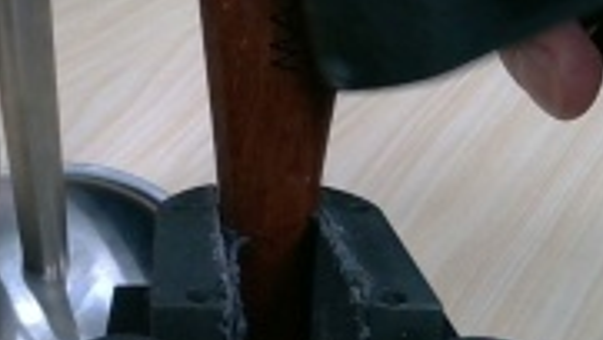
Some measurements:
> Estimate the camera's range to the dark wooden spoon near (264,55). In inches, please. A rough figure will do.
3 in
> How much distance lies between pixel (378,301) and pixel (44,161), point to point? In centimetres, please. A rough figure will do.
19 cm
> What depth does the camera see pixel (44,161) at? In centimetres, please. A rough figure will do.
24 cm
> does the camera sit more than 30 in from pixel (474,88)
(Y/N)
N
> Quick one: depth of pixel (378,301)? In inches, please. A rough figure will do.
3 in
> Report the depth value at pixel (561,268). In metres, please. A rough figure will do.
0.36 m
